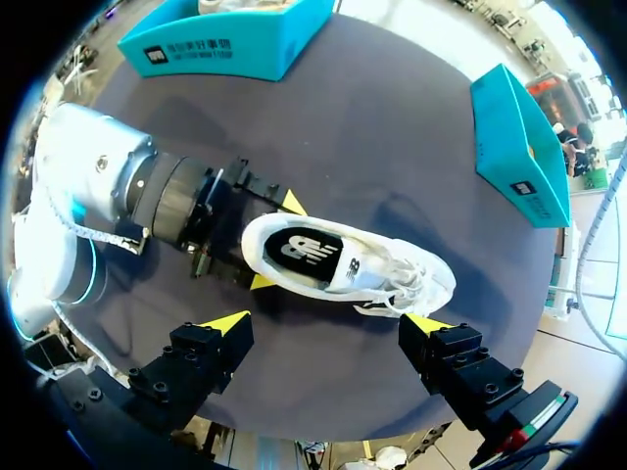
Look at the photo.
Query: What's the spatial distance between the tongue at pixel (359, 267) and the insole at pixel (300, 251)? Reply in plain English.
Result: The distance is about 0.08 m.
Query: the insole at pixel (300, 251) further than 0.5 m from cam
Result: No
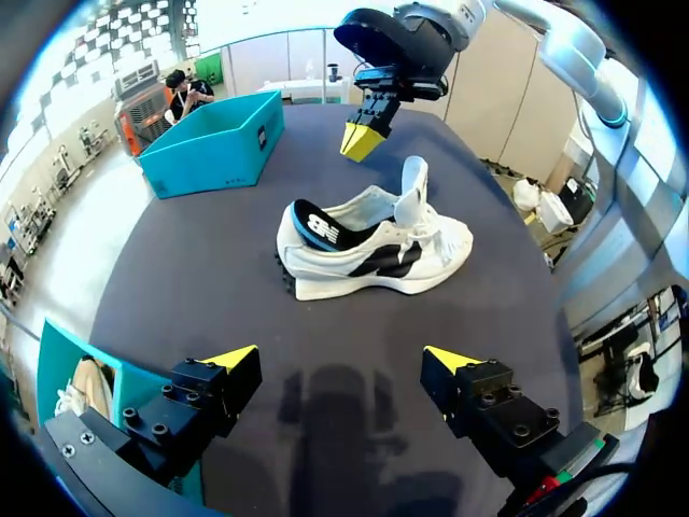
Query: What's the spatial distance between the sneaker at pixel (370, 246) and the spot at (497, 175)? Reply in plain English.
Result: The distance is about 2.70 m.
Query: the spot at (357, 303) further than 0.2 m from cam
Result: Yes
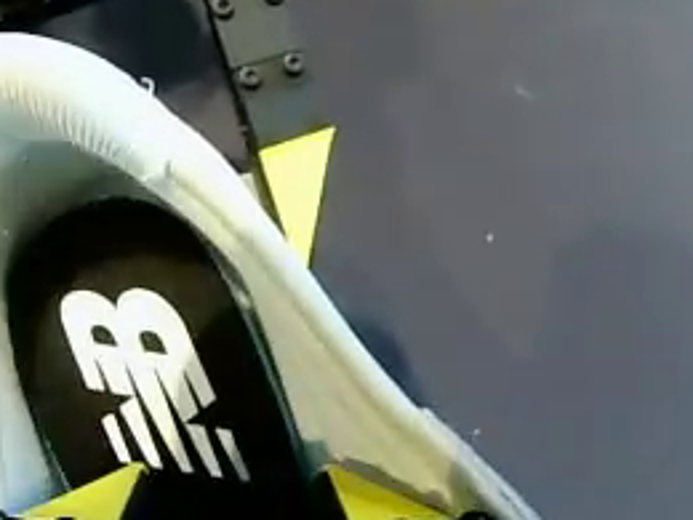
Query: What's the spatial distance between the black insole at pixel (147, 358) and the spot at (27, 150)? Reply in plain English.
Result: The distance is about 0.04 m.
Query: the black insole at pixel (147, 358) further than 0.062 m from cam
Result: Yes
